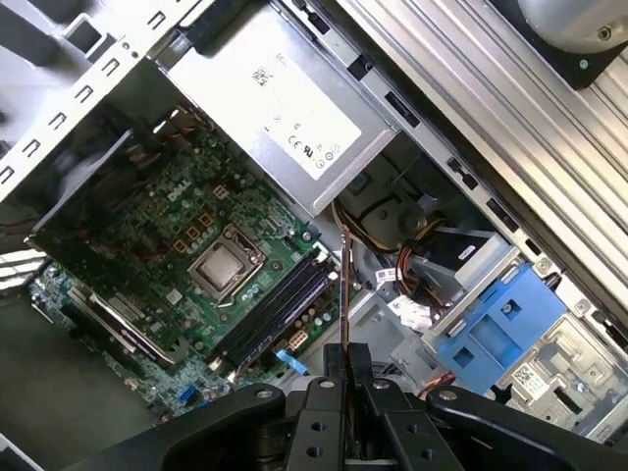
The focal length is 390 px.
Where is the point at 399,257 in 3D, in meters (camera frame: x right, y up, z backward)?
(0.080, -0.017, -0.364)

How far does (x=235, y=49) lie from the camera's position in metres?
0.239

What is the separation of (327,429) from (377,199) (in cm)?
33.1

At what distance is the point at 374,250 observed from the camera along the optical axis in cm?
39.3

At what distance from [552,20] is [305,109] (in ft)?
1.002

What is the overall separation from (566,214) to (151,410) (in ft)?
1.580

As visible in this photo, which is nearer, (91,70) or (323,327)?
(91,70)

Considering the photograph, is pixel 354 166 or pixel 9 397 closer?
pixel 354 166

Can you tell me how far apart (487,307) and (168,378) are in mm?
318

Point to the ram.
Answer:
(343, 286)

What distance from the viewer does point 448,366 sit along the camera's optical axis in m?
0.248

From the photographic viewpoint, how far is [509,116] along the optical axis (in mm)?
403

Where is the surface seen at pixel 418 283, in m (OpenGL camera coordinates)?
(0.103, -0.043, -0.386)

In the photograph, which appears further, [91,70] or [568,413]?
[568,413]

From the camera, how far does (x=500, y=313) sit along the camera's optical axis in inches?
9.69

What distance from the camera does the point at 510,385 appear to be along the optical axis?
0.259 meters

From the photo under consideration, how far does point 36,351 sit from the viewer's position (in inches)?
13.51

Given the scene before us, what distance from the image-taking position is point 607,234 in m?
0.416
